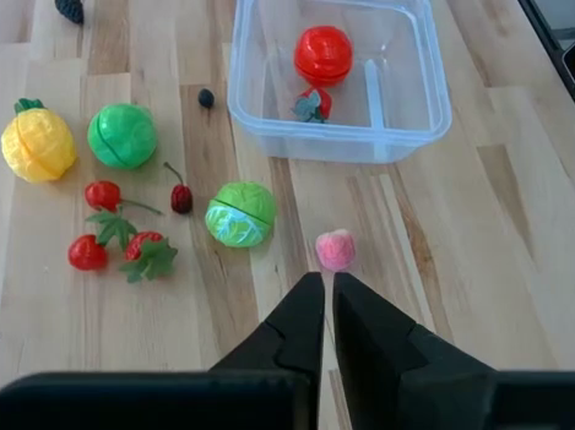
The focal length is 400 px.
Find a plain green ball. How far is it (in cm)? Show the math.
Location: (123, 135)
Endpoints: (121, 104), (121, 168)
Size in the image = 168 − 104 = 64 px
Physical size ≈ 4.9 cm
Depth = focal length × physical size ÷ size in the image = 400 × 4.9 ÷ 64 = 30.6 cm
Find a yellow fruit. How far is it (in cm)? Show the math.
Location: (38, 142)
Endpoints: (15, 173), (58, 115)
Size in the image = √((58 − 15)² + (173 − 115)²) = 72 px
Physical size ≈ 5.4 cm
Depth = focal length × physical size ÷ size in the image = 400 × 5.4 ÷ 72 = 30.0 cm
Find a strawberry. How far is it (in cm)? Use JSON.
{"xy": [314, 104], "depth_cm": 35.3}
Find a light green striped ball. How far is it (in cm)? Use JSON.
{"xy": [240, 213], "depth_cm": 28.4}
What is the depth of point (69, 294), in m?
0.284
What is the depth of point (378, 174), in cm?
35.6
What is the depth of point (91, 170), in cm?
32.4
